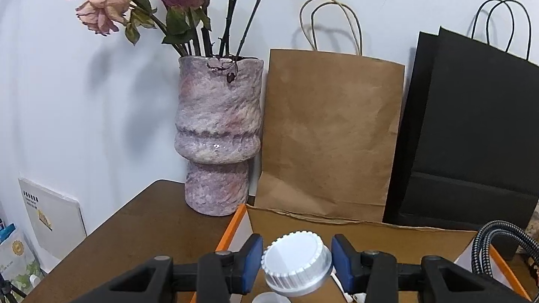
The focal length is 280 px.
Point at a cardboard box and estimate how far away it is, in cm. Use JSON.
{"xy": [409, 245], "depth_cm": 34.8}
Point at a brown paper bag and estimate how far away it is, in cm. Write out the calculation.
Location: (332, 108)
Endpoints: (265, 99), (399, 115)
Size in pixels = sqrt((399 - 265)^2 + (115 - 99)^2) = 135 px
Physical size ≈ 20.7 cm
Depth = focal length * physical size / size in pixels = 280 * 20.7 / 135 = 42.9 cm
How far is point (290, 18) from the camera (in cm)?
41.3
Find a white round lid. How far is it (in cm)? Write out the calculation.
Location: (296, 262)
Endpoints: (265, 274), (330, 253)
Size in pixels = sqrt((330 - 265)^2 + (274 - 253)^2) = 68 px
Physical size ≈ 3.4 cm
Depth = focal length * physical size / size in pixels = 280 * 3.4 / 68 = 14.0 cm
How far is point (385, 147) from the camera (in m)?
0.405
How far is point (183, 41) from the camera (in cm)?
33.1
